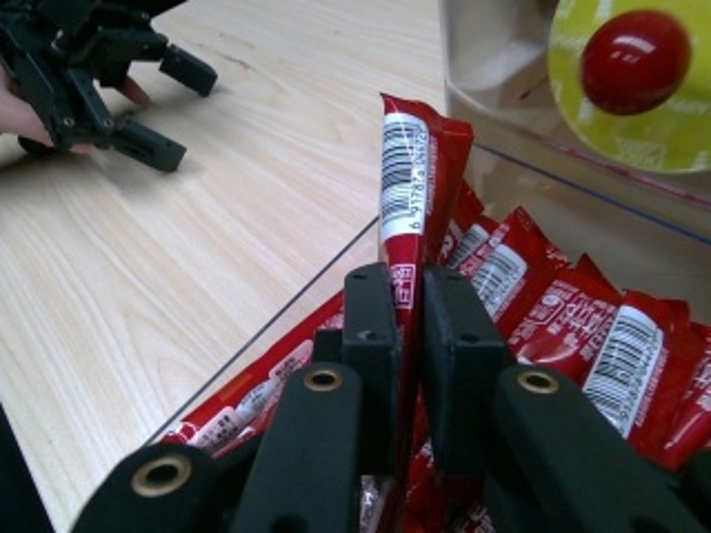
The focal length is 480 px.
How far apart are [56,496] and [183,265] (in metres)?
0.12

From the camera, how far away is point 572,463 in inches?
2.08

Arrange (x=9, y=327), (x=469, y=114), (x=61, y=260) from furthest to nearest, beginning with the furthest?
(x=61, y=260) > (x=9, y=327) > (x=469, y=114)

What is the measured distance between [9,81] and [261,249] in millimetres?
211

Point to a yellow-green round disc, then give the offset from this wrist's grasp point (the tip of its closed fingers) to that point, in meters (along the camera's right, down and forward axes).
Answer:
(705,109), offset (0.063, -0.039, -0.014)

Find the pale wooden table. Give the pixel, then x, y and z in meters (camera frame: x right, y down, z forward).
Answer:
(161, 289), at (-0.104, 0.012, 0.258)

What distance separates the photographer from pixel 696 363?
11.7 cm

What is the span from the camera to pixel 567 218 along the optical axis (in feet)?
0.51

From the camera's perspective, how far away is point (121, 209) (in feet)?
1.02

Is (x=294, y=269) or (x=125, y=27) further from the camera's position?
(x=125, y=27)

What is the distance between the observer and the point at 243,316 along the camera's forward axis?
0.781 ft

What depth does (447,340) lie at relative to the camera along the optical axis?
74mm

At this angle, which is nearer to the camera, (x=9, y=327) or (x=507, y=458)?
(x=507, y=458)

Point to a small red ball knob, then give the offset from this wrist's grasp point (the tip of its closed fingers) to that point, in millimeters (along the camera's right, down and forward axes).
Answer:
(634, 43), offset (38, -44, -33)

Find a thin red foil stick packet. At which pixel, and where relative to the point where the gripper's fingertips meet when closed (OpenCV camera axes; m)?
(416, 189), offset (0.004, -0.023, -0.009)

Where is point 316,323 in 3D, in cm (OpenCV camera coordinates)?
(-1.2, 1.7, 14.8)

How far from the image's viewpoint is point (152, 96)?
1.327ft

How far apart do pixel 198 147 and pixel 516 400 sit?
1.066 ft

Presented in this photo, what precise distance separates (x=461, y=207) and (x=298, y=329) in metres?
0.07

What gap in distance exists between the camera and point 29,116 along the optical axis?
0.31 metres

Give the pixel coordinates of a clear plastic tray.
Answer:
(663, 227)

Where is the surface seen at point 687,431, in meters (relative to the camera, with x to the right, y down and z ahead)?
(0.073, 0.036, 0.106)
